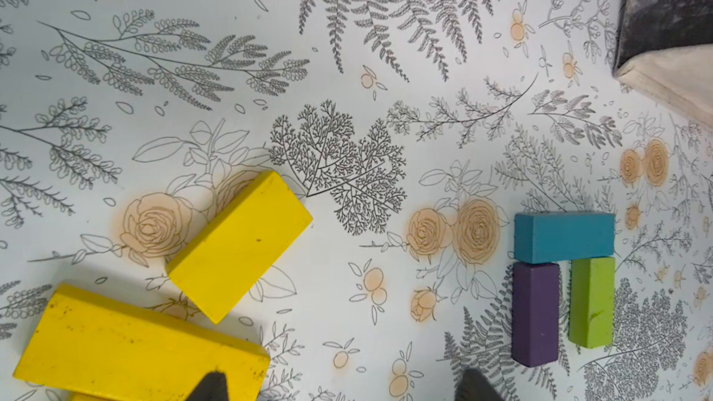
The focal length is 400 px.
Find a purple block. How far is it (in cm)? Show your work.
Location: (535, 279)
Opposite edges: (512, 314), (558, 315)
Size in the image = √((558 − 512)² + (315 − 314)²) = 46 px
True size ≈ 3.1 cm
Depth = focal length × true size / size in the image = 400 × 3.1 / 46 = 27.0 cm
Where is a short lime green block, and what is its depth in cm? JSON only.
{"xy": [591, 272], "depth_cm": 28.8}
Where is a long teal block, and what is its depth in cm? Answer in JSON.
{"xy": [551, 236], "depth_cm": 26.8}
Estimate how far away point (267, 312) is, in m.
0.196
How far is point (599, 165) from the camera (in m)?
0.315
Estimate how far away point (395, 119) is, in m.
0.229
